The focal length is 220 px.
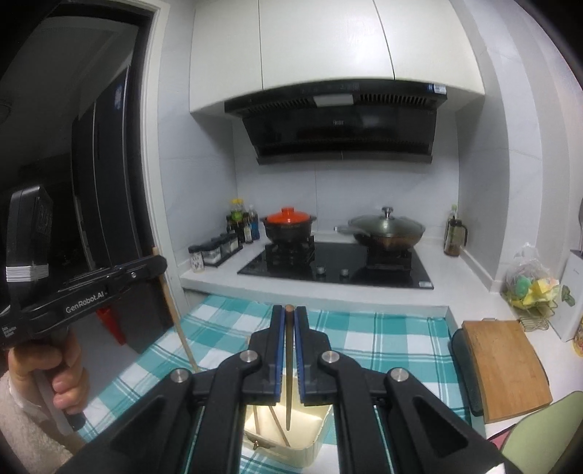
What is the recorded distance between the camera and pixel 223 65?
682 mm

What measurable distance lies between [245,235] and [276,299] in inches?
22.69

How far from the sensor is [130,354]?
52.48 inches

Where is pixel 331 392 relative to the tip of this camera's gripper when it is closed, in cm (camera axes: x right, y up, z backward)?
(1.4, -1.1, 6.4)

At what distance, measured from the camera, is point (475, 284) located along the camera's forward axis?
0.61 metres

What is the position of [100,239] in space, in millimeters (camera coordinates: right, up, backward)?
(-1153, 78, -1013)

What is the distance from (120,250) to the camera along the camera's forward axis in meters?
0.93

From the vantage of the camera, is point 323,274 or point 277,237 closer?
point 323,274

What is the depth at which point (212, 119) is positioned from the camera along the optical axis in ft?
3.20

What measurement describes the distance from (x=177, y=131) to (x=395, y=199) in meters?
1.07

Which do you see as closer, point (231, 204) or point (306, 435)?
point (306, 435)

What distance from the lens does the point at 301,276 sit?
815 mm

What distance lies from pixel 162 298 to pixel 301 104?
1024 millimetres

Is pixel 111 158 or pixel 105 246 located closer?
pixel 111 158

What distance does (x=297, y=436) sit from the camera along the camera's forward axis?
313 mm

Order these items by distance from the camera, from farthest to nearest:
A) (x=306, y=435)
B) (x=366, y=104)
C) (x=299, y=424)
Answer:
(x=366, y=104) > (x=299, y=424) > (x=306, y=435)

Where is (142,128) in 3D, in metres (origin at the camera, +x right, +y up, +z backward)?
(-0.544, 0.465, -0.611)

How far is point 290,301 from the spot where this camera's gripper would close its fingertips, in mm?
603

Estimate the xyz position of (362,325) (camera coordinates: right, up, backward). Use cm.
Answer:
(22.0, -21.4, -61.0)

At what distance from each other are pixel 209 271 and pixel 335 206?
706 mm

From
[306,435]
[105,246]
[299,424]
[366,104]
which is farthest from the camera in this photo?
[105,246]

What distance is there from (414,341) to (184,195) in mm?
1005

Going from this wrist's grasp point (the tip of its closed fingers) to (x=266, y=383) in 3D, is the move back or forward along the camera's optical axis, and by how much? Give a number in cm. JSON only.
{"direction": "back", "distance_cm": 6.0}

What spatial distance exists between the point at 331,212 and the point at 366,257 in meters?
0.38

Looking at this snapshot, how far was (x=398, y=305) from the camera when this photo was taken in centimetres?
60.4

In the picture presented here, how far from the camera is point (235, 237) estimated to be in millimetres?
1116

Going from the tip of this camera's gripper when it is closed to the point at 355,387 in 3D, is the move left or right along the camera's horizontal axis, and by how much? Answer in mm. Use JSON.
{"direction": "right", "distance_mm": 21}
